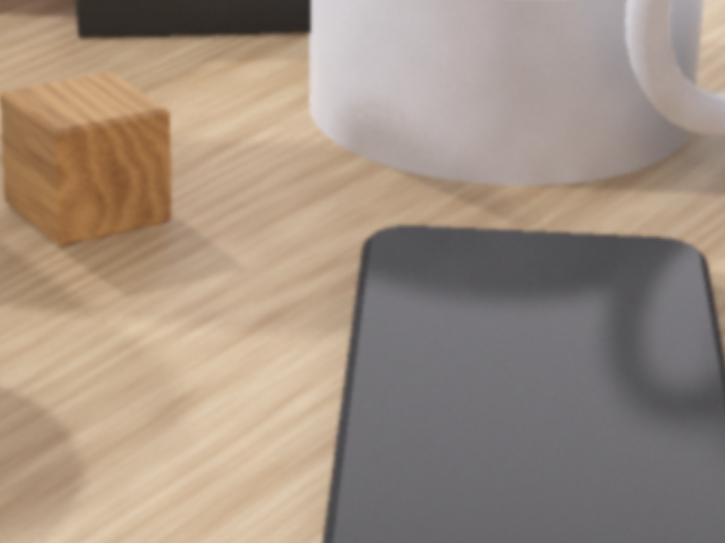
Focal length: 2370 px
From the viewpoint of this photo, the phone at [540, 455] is 44 centimetres away.
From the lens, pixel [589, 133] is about 57 centimetres away.
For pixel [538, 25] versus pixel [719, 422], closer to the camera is pixel [719, 422].
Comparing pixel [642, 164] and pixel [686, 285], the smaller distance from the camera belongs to pixel [686, 285].
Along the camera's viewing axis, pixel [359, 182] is 57 centimetres out.
